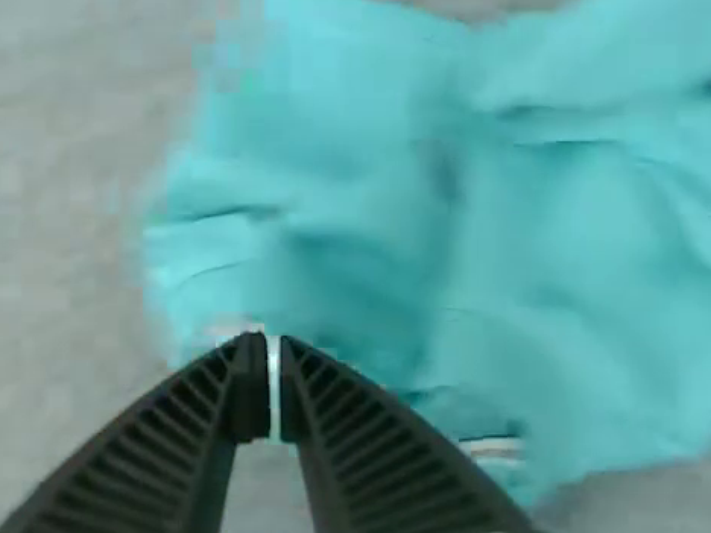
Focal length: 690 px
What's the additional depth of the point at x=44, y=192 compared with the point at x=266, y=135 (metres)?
0.03
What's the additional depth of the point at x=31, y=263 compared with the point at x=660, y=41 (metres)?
0.05
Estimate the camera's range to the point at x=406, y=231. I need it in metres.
0.18
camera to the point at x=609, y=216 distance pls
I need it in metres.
0.17
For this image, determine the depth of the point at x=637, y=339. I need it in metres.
0.17
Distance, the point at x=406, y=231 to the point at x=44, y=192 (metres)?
0.13
